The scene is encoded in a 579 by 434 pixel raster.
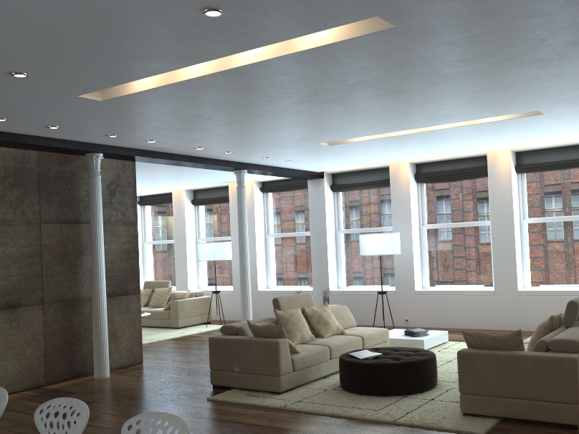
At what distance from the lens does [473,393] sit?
5.45m

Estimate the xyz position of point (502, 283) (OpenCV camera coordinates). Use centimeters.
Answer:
(356, 111, 1047)

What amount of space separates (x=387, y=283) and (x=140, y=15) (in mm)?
9043

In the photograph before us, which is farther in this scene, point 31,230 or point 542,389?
point 31,230

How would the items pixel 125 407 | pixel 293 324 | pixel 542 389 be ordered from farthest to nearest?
pixel 293 324 → pixel 125 407 → pixel 542 389

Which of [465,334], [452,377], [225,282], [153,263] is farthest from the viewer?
[153,263]

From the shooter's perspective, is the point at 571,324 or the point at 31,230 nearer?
the point at 571,324

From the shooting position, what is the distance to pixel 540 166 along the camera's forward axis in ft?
33.9

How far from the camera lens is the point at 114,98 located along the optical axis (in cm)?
586

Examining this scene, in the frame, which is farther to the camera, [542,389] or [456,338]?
[456,338]

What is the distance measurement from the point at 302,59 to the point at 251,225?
352 inches

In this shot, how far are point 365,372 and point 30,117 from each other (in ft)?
14.0

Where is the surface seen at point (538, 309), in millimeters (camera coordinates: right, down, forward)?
(4033, 1503, 10132)

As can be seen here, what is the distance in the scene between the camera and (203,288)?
48.7 ft

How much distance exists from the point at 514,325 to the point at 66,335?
692 centimetres

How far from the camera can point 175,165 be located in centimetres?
976

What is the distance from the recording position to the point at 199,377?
311 inches

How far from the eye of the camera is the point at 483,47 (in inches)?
186

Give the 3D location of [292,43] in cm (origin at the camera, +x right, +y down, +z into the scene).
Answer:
(2, -128, 470)

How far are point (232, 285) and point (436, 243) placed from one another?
4.98m

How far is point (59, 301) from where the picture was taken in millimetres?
8106

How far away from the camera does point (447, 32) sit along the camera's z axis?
4350mm

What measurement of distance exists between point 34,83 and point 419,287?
8069mm
